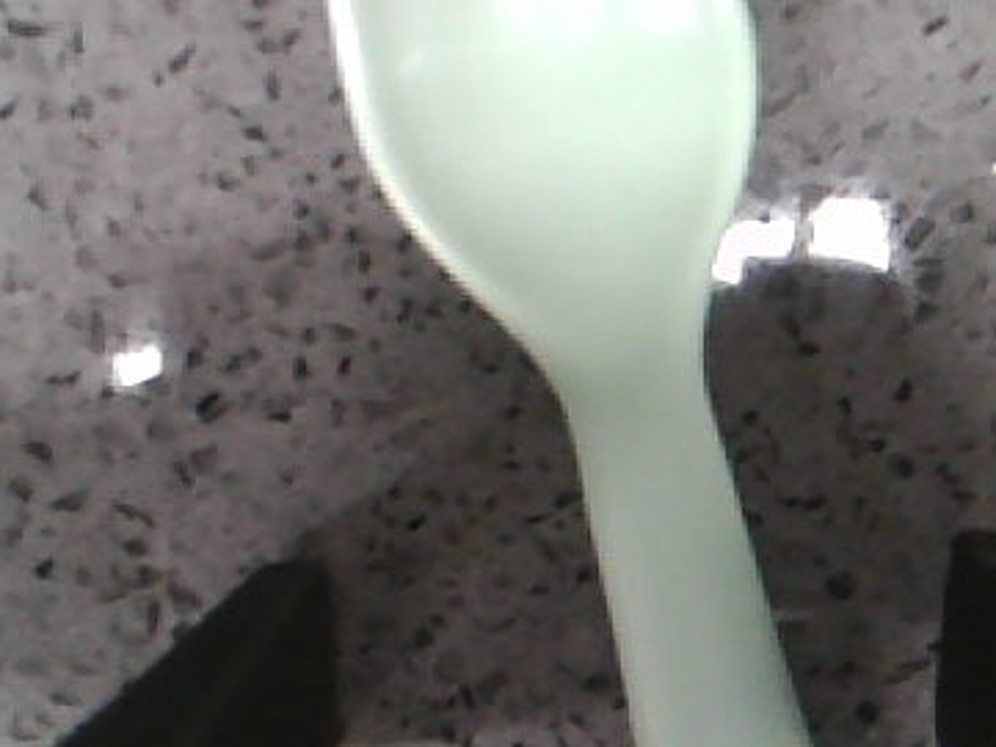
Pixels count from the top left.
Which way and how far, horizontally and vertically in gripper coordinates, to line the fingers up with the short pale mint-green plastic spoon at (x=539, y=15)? Left: 0.7 cm, up: 5.2 cm.
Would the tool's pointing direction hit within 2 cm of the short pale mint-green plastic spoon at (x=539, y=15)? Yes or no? No.
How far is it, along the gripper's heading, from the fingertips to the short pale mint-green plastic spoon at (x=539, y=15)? Roughly 1.2 cm.
